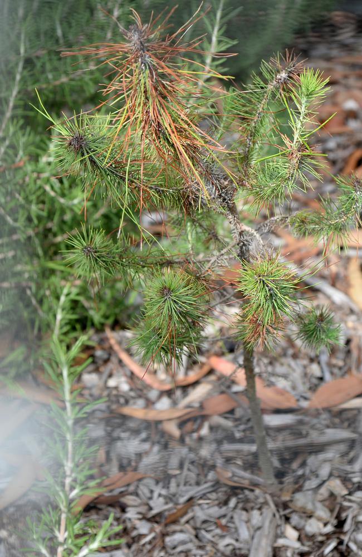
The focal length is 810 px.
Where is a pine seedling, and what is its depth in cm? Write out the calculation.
Location: (205, 188)
Opposite edges: (165, 18), (272, 485)
Size in pixels = sqrt((272 - 165)**2 + (485 - 18)**2) = 479 px
True size ~ 52.0 cm
Depth = focal length * true size / size in pixels = 810 * 52.0 / 479 = 87.9 cm
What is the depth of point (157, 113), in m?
0.772
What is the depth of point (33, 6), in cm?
121.0
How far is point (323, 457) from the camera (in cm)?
117.1
